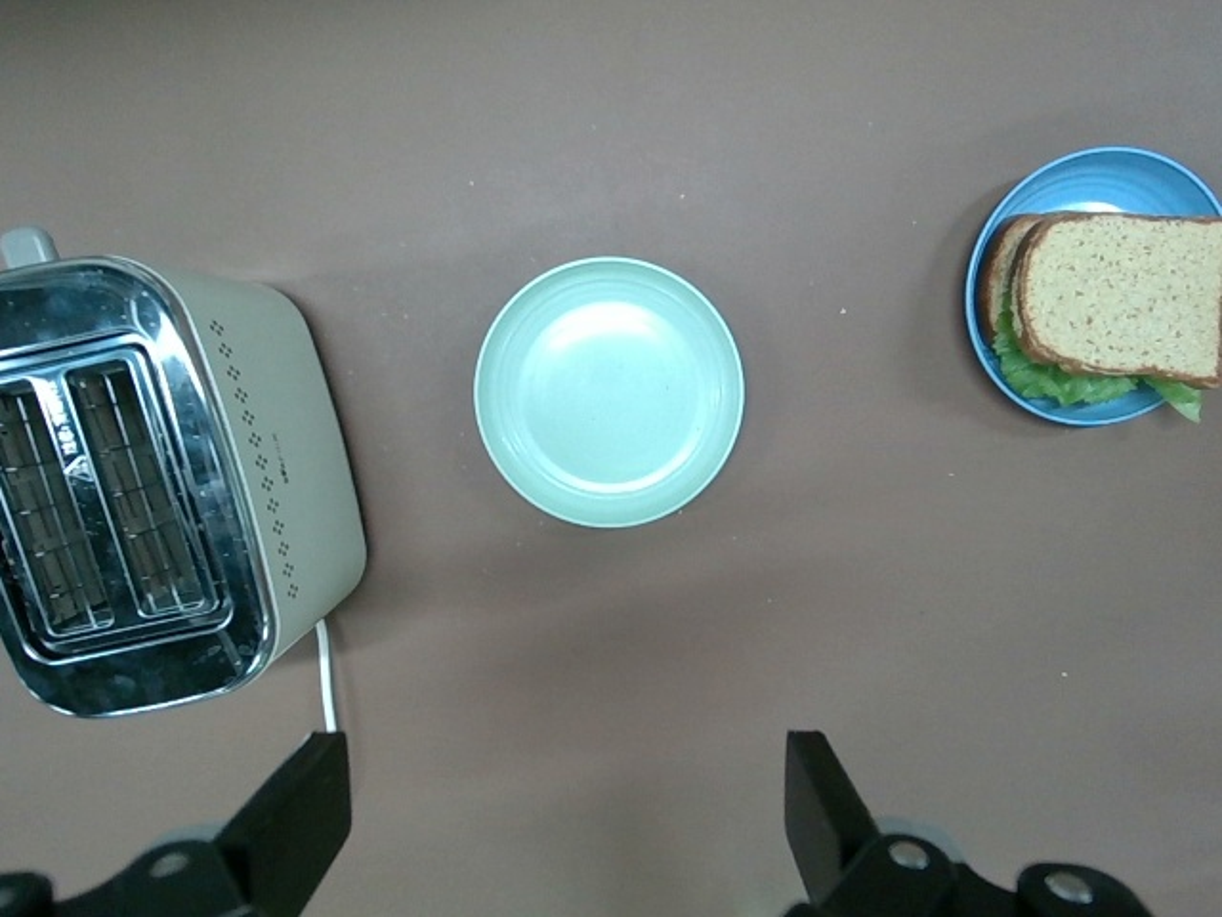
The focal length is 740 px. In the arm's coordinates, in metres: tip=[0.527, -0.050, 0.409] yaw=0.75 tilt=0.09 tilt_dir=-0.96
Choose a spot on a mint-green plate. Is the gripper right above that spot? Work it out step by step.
Mint-green plate: at (608, 373)
Going straight down, the gripper lands at: (610, 451)
Error right in the image ≈ -0.001 m
Error up in the image ≈ 0.059 m
Image right, in the arm's axes = (cos(yaw), sin(yaw)) = (cos(0.75), sin(0.75)) = (0.732, 0.682)
Image up, in the arm's axes = (-sin(yaw), cos(yaw)) = (-0.682, 0.732)
Move = error right × image right + error up × image up = -0.001 × (0.732, 0.682) + 0.059 × (-0.682, 0.732) = (-0.041, 0.043) m
Target = tip + move = (0.527, -0.050) + (-0.041, 0.043) = (0.486, -0.007) m
Distance to move = √((-0.041)² + 0.043²) = 0.059 m
Lined up (within 0.02 m)? 0.059 ≥ 0.02, so no
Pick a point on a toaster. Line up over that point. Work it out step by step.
Toaster: at (180, 520)
Going straight down, the gripper lands at: (610, 451)
Error right in the image ≈ -0.227 m
Error up in the image ≈ -0.004 m
Image right, in the arm's axes = (cos(yaw), sin(yaw)) = (cos(0.75), sin(0.75)) = (0.732, 0.682)
Image up, in the arm's axes = (-sin(yaw), cos(yaw)) = (-0.682, 0.732)
Move = error right × image right + error up × image up = -0.227 × (0.732, 0.682) + (-0.004) × (-0.682, 0.732) = (-0.163, -0.158) m
Target = tip + move = (0.527, -0.050) + (-0.163, -0.158) = (0.364, -0.208) m
Distance to move = √((-0.163)² + (-0.158)²) = 0.227 m
Lined up already (within 0.02 m)? 0.227 ≥ 0.02, so no
